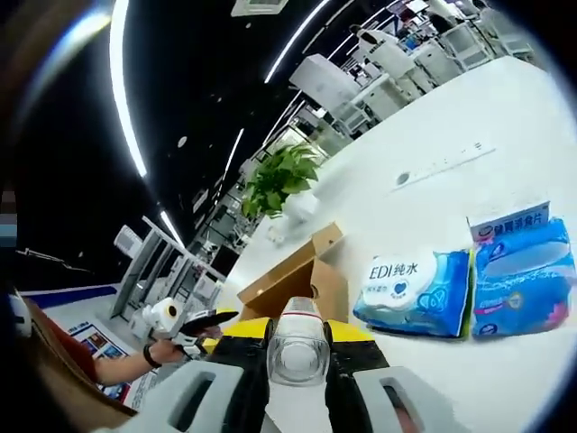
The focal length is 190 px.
1. So how much further back is the box at (293, 276) than the EDI wipes pack at (410, 293), then? (in cm)
21.8 cm
2. the camera and the spot at pixel (277, 97) less than 1000 cm apart? True or false?
true
3. Estimate the depth separation of the spot at pixel (307, 136) relative to the spot at pixel (254, 238). (in cm)
377.9 cm
4. Which of the spot at pixel (328, 252) and the spot at pixel (286, 204) is the camera farther from?
the spot at pixel (286, 204)
